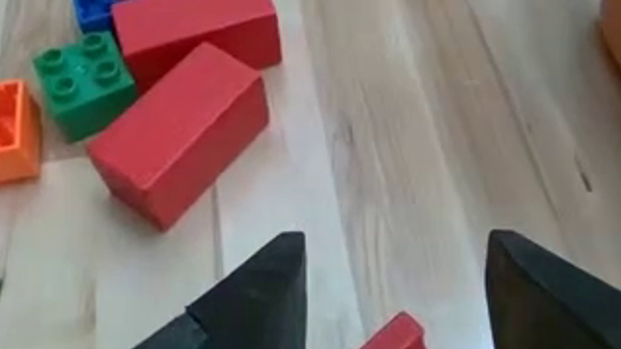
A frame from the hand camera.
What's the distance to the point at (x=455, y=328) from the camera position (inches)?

8.2 inches

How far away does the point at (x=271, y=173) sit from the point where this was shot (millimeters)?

241 millimeters

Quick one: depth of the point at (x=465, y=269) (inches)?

8.6 inches

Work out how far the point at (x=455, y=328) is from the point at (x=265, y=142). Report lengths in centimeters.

9.9 centimeters

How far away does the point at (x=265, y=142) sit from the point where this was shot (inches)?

9.8 inches

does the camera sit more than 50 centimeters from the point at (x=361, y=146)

No

